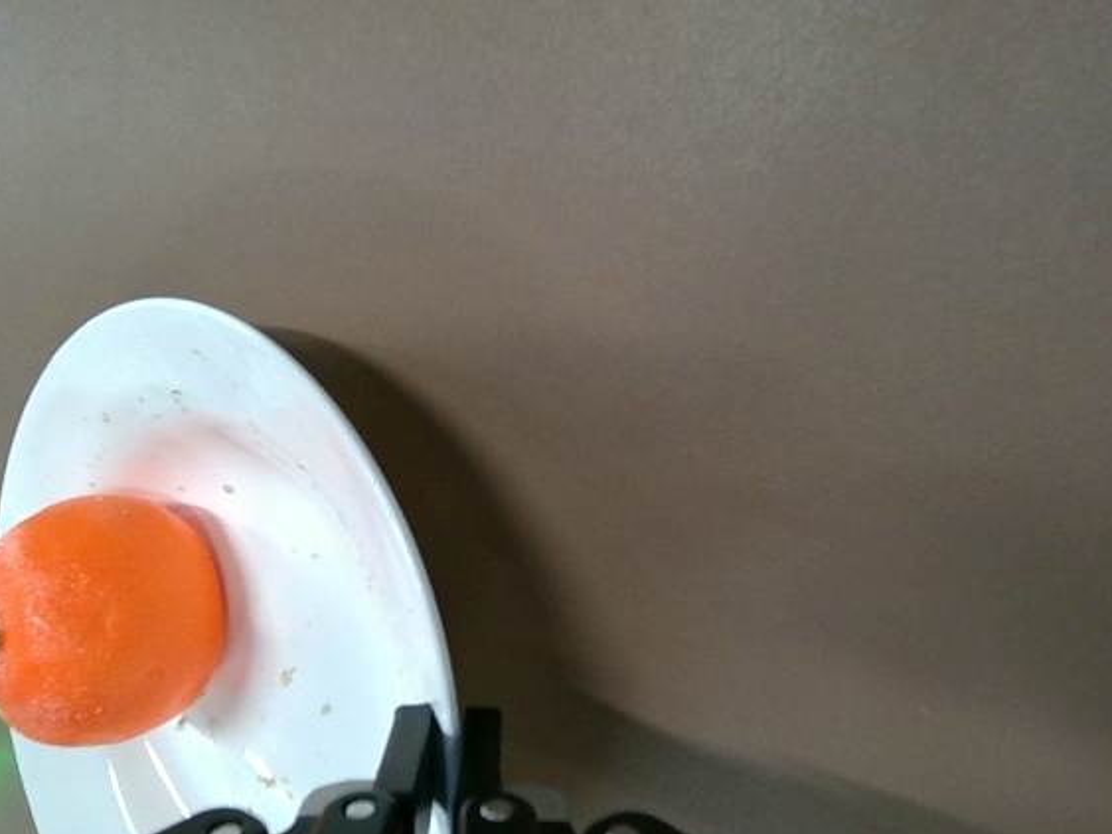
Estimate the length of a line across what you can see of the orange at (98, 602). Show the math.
Real size: about 6.5 cm
Edge pixels: (98, 495), (98, 744)
Apparent size = 744 - 495 = 249 px
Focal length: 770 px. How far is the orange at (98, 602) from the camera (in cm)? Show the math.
Depth = focal length * real size / apparent size = 770 * 6.5 / 249 = 20.1 cm
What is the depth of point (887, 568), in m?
0.131
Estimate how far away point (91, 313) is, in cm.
26.0
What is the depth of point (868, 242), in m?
0.122
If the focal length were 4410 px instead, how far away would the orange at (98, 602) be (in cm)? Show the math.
Depth = focal length * real size / apparent size = 4410 * 6.5 / 249 = 115.1 cm
